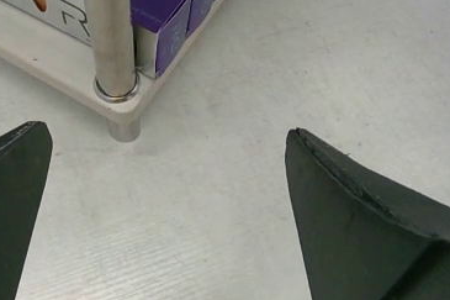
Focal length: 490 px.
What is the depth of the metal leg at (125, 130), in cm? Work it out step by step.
Physical size ~ 2.3 cm
Edge pixels: (109, 131), (139, 130)
Size in pixels = sqrt((139 - 109)**2 + (131 - 130)**2) = 30 px
Distance from the camera = focal length * physical size / size in pixels = 490 * 2.3 / 30 = 37.6 cm
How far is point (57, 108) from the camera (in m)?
0.38
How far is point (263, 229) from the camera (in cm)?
33.8
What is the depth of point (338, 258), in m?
0.10
